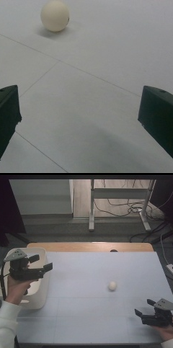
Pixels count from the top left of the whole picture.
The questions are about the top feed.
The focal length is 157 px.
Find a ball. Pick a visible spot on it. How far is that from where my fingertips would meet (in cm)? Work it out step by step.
Where the fingertips would meet: pixel (77, 95), depth ≈ 11.2 cm
Ball: pixel (55, 15), depth ≈ 20.1 cm
Ahead = object depth - fingertip depth = 20.1 - 11.2 = 8.9 cm
Right of the fingertips ≈ -2.1 cm
Down from the fingertips ≈ -9.8 cm
Straight-line distance = √(ahead² + right² + down²) = √(8.9² + (-2.1)² + (-9.8)²) = 13.4 cm
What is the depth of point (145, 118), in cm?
8.8
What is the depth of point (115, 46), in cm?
20.2
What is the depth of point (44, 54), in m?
0.196
